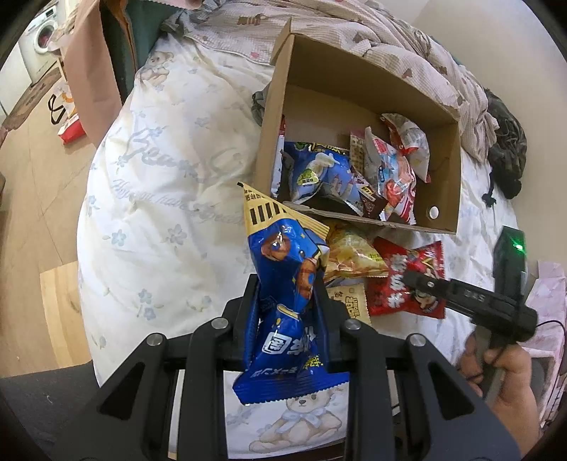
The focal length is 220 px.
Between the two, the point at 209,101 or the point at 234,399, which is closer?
the point at 234,399

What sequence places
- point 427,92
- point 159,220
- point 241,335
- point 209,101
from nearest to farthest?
point 241,335 → point 159,220 → point 209,101 → point 427,92

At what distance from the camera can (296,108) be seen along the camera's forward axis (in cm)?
26.8

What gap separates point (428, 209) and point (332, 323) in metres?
0.323

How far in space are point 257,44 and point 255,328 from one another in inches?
22.82

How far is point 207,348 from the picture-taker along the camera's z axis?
6.3 centimetres

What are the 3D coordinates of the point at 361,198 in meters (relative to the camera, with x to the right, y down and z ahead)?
(0.088, -0.033, 0.240)

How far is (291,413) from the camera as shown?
0.583 feet

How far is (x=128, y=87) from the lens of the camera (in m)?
0.323

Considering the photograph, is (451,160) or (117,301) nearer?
(117,301)

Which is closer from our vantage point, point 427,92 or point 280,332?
point 280,332

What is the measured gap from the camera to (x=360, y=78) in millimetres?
217

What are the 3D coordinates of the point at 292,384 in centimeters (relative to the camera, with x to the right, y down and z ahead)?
(0.4, 7.3, 8.2)

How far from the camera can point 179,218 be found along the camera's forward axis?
222 millimetres

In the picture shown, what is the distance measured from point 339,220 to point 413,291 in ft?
0.429

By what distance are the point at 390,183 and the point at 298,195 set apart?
12.2cm

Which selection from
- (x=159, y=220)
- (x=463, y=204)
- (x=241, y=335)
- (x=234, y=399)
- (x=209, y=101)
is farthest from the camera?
(x=463, y=204)

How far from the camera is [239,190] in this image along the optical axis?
25.8 cm

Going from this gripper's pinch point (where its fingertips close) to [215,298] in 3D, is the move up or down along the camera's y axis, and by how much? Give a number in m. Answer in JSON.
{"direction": "down", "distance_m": 0.039}

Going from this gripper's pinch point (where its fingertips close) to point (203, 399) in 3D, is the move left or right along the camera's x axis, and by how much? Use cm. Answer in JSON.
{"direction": "left", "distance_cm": 2.2}

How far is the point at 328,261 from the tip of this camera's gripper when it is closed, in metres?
0.094

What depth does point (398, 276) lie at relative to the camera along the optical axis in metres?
0.237

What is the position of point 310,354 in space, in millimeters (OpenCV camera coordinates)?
(13, 62, 93)

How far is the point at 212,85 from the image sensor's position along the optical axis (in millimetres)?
316

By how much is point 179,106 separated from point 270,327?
0.344m

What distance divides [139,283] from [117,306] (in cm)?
3.9

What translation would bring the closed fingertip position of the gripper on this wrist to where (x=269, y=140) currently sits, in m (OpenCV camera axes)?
(-0.014, -0.113, 0.055)
